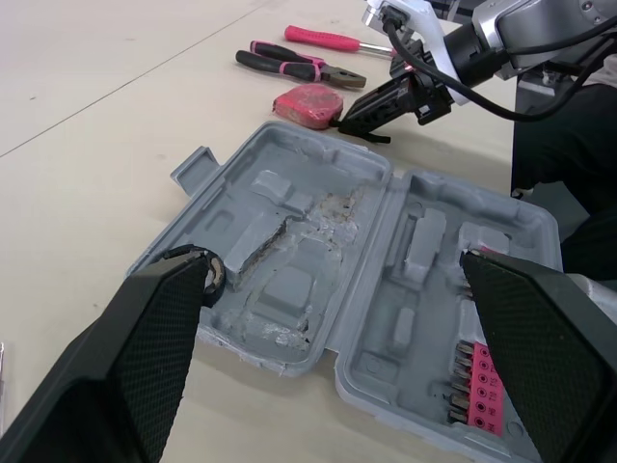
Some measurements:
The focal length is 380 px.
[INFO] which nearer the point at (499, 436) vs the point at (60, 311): point at (499, 436)
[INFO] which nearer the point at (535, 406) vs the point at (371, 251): point at (535, 406)
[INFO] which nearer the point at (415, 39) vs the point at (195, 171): point at (195, 171)
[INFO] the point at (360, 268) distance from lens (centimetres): 23.2
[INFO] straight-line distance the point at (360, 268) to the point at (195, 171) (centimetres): 13.1
